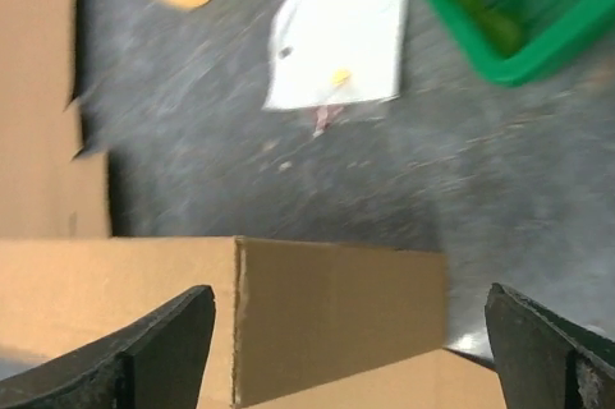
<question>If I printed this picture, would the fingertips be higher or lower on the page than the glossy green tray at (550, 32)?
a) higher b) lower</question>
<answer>b</answer>
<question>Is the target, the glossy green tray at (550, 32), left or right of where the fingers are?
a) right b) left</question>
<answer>a</answer>
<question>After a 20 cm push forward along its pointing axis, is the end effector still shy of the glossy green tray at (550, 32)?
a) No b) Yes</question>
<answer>a</answer>
